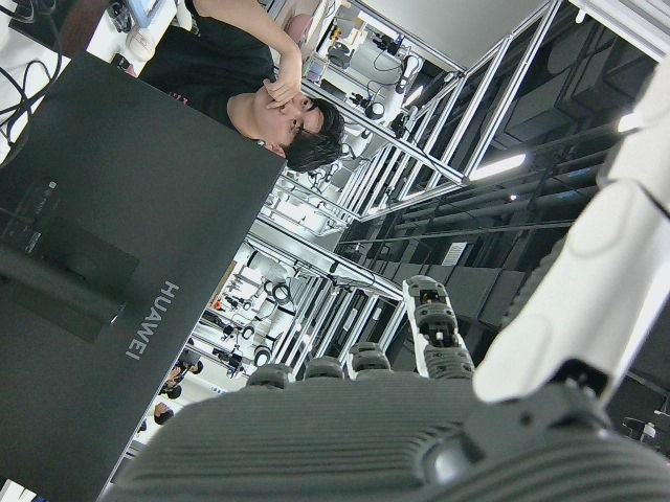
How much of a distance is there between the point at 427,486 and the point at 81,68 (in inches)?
28.48

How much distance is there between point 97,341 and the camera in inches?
23.86

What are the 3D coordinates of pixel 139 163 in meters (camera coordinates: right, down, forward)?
(-0.254, -0.118, 0.628)

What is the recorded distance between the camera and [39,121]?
63.0 cm

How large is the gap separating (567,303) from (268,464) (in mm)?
56

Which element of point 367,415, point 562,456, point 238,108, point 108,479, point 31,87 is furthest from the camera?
point 238,108

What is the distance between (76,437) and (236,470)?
63.6 cm

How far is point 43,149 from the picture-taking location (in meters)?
0.62

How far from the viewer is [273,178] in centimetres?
64.0

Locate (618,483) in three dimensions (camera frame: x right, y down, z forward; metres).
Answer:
(0.039, 0.032, 0.066)

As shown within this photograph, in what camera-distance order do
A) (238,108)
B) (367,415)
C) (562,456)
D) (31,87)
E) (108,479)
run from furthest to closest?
1. (238,108)
2. (31,87)
3. (108,479)
4. (367,415)
5. (562,456)

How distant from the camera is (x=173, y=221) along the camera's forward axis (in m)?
0.62

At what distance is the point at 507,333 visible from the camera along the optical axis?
8.9 centimetres

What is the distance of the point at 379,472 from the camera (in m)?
0.08

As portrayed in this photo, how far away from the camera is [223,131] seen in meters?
0.64

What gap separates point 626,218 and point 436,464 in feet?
0.17

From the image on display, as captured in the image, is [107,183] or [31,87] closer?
[107,183]

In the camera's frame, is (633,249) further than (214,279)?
No

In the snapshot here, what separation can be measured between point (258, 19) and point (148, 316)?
2.579ft

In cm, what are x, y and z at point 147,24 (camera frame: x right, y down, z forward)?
(-38.0, -46.2, 97.1)

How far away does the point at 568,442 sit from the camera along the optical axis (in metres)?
0.07

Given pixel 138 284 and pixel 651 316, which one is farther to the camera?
pixel 138 284

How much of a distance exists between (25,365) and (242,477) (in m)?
0.65
